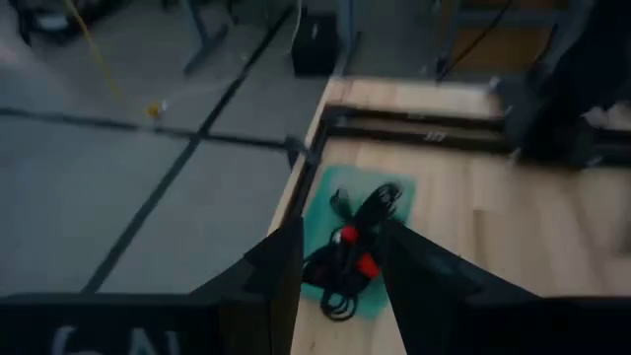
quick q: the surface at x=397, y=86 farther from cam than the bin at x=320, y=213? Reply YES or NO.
YES

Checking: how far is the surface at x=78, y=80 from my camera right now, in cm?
215.3 centimetres

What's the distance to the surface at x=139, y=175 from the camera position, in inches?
60.5 inches

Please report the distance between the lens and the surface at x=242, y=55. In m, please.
2.189 metres

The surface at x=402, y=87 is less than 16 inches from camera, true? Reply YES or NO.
NO

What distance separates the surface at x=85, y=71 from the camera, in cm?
222.7 centimetres

